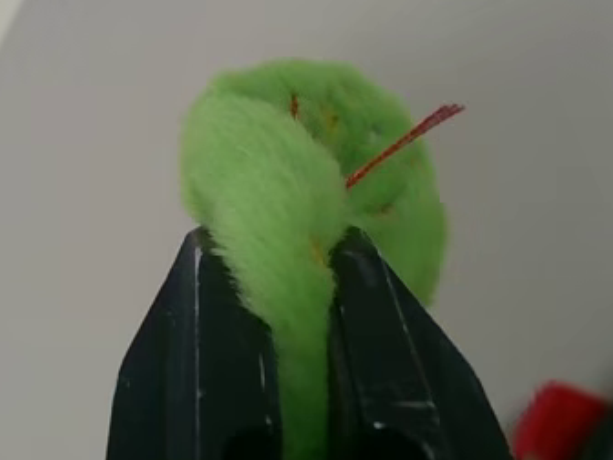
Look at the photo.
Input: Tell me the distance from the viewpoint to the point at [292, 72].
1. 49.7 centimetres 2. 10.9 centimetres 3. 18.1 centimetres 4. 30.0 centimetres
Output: 2. 10.9 centimetres
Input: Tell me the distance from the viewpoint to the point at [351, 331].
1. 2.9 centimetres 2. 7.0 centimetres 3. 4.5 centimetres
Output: 2. 7.0 centimetres
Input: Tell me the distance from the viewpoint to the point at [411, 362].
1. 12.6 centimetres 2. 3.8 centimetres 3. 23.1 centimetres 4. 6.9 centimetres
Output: 4. 6.9 centimetres
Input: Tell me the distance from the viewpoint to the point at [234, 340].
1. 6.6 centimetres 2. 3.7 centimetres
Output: 1. 6.6 centimetres
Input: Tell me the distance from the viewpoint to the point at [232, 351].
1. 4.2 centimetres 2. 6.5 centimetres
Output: 2. 6.5 centimetres
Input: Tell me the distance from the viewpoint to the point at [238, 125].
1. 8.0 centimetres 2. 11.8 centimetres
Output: 1. 8.0 centimetres
